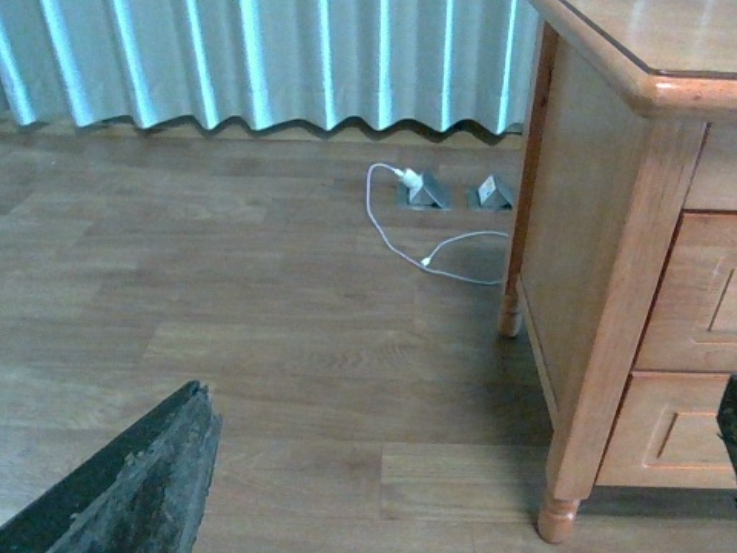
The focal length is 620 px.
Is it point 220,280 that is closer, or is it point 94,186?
point 220,280

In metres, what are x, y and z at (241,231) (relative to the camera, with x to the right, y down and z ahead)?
(-0.255, -0.091, 1.255)

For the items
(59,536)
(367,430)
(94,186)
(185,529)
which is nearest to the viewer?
(59,536)

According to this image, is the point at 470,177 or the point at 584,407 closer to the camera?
the point at 584,407

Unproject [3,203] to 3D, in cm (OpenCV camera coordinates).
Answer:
(-78.4, -15.7, 135.2)

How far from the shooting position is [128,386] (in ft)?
2.92

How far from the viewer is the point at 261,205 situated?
1.35 meters

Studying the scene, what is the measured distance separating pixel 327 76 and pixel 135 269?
0.74 meters

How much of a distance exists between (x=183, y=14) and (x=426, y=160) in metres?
0.68

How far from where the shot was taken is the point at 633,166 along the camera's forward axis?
0.40 meters

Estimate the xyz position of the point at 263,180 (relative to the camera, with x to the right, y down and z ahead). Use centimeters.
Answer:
(-24.6, -22.6, 146.2)

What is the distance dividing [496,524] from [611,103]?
0.48 meters

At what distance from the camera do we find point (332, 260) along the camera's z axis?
1166 mm

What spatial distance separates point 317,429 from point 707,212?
0.56m

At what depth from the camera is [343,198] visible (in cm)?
138.0

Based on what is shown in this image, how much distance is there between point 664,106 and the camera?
355 mm

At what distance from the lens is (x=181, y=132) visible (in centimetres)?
171.4

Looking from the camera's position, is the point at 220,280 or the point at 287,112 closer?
the point at 220,280

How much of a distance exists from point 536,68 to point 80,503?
71.3cm

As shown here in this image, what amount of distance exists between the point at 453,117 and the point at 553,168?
41.16 inches

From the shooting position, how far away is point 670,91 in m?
0.35

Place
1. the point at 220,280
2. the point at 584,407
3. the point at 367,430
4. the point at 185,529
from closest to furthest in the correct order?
the point at 185,529 < the point at 584,407 < the point at 367,430 < the point at 220,280

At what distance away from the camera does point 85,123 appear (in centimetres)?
165.9
